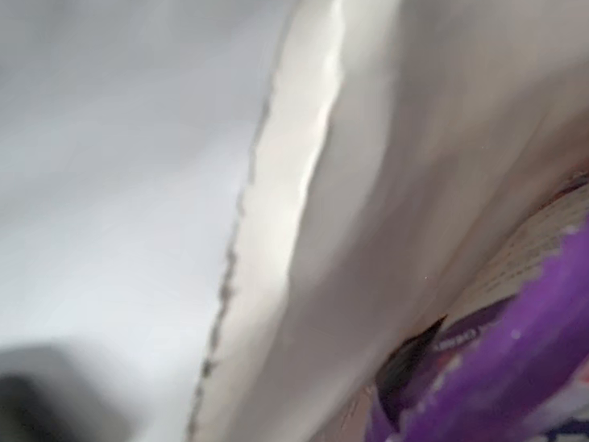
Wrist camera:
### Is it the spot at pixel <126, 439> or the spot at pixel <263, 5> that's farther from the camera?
spot at pixel <126, 439>

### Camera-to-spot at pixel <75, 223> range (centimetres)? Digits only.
5.3

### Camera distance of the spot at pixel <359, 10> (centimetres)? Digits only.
4.8

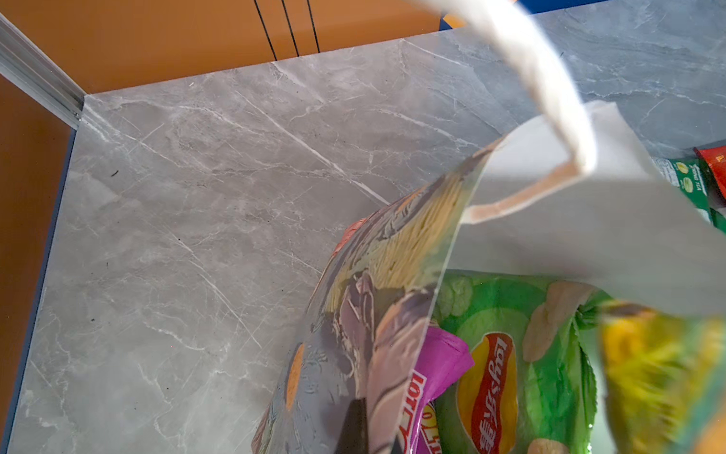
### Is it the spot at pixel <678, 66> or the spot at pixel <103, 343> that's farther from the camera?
spot at pixel <678, 66>

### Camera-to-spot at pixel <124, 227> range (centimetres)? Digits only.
43.1

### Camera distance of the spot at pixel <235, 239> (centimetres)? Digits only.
41.2

